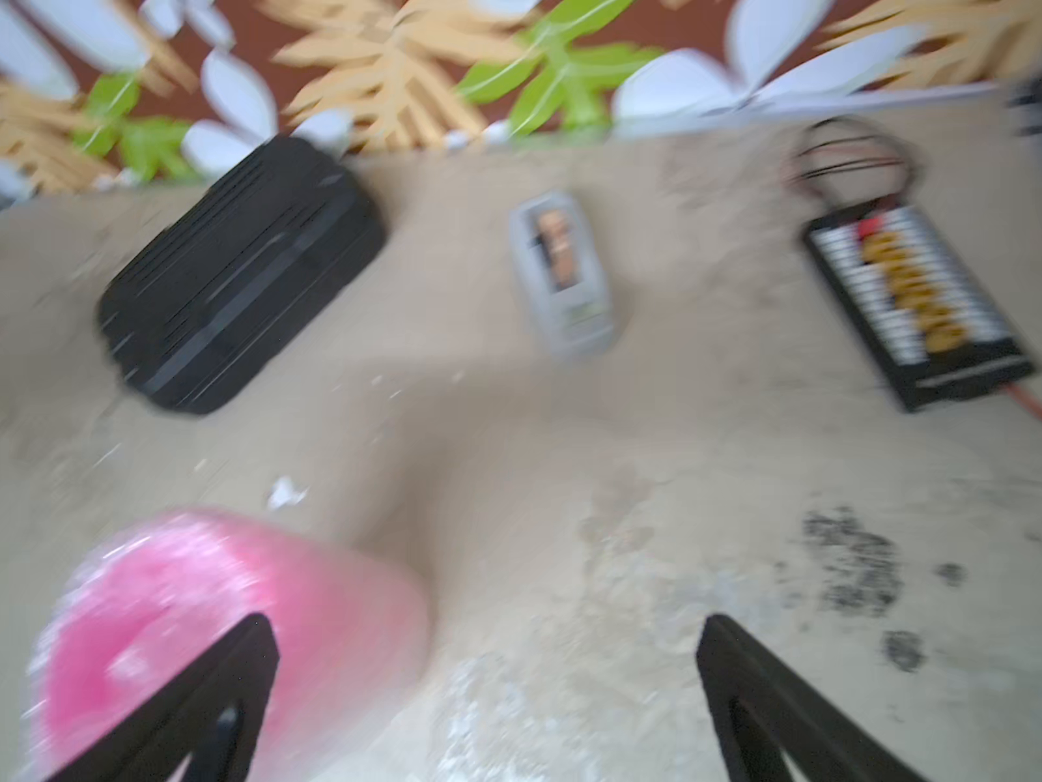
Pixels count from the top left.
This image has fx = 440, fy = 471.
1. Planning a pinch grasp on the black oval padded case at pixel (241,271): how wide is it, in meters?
about 0.14 m
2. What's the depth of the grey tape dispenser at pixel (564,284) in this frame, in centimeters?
about 32 cm
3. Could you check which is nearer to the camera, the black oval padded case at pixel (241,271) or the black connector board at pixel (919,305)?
the black connector board
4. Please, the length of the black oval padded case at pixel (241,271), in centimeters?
about 24 cm
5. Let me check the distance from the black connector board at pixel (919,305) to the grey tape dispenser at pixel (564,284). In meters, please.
about 0.22 m
